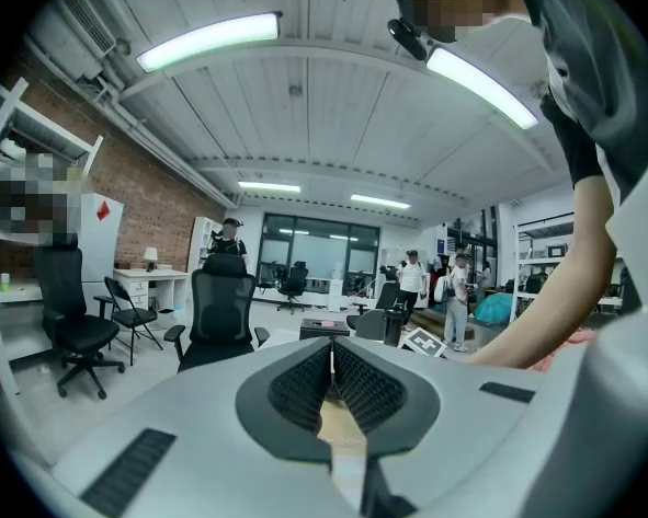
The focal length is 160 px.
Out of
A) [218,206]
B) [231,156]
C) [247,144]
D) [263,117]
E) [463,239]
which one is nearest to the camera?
[263,117]

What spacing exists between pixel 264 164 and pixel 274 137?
2.198 feet

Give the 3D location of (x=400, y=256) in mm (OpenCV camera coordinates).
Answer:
(2109, -52, 4278)

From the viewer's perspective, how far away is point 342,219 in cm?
470.2

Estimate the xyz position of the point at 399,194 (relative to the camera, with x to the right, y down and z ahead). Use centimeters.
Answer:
(167.4, -143.9, 330.8)

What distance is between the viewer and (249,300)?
1330 mm

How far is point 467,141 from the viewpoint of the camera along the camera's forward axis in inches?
56.73

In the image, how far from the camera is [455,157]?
5.890 feet

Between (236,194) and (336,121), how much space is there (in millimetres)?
3728

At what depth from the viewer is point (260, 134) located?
6.576 feet

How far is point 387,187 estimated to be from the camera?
2772mm

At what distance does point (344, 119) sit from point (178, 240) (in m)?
3.709

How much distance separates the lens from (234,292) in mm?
1273

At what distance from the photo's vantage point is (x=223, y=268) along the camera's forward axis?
4.102ft

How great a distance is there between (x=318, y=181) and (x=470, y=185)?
3097 millimetres

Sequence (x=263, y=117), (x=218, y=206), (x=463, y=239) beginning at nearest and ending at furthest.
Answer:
(x=263, y=117) < (x=218, y=206) < (x=463, y=239)

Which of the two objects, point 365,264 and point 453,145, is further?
point 365,264

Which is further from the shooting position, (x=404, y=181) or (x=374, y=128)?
(x=404, y=181)

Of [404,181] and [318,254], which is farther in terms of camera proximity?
[318,254]

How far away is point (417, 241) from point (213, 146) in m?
5.627

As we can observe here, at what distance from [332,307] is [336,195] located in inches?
114.55

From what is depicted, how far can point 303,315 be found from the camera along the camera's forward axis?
372.6 cm

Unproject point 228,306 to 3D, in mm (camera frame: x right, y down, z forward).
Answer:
(-777, 386, 1230)
